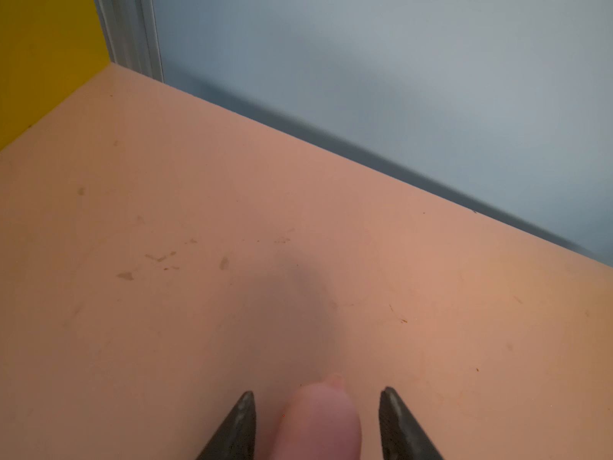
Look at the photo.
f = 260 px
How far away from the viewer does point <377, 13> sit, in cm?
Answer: 23.3 centimetres
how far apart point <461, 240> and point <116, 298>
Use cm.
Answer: 21.4 centimetres
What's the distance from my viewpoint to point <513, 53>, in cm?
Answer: 22.4 centimetres
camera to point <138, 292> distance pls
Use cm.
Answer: 11.2 centimetres
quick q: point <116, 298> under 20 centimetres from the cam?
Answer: yep
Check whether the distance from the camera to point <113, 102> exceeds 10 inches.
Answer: nope
